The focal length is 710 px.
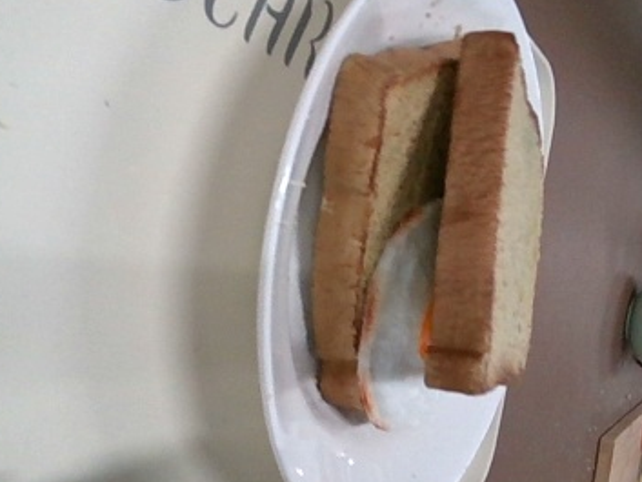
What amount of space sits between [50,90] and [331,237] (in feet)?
0.34

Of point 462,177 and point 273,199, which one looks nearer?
point 273,199

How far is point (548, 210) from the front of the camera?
0.50 m

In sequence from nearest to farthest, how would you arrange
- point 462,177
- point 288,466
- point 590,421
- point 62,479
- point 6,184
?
point 6,184 < point 62,479 < point 288,466 < point 462,177 < point 590,421

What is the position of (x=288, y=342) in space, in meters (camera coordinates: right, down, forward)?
(-0.011, 0.034, 0.238)

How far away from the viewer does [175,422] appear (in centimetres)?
21.2

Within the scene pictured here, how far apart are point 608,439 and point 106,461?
732 mm

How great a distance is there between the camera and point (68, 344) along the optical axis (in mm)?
177

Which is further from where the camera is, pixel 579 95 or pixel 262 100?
pixel 579 95

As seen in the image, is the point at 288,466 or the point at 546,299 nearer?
the point at 288,466

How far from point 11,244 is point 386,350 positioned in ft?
0.46

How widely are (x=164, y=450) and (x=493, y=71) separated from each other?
16.5 centimetres

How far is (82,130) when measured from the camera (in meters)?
0.17

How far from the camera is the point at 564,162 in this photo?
20.63 inches

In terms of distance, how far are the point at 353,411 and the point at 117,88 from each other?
0.16m

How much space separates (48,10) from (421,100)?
0.13 metres

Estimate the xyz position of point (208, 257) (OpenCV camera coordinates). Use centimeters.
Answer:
(-3.4, 0.5, 21.6)

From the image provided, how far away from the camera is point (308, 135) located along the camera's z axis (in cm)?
21.2

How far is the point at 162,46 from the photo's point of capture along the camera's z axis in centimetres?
19.0

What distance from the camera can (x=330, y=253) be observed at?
0.772 ft

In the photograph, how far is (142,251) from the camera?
19.4 cm

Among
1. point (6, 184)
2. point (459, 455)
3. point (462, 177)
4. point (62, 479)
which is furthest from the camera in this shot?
point (459, 455)

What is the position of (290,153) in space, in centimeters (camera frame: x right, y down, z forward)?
(-0.9, -2.5, 20.1)
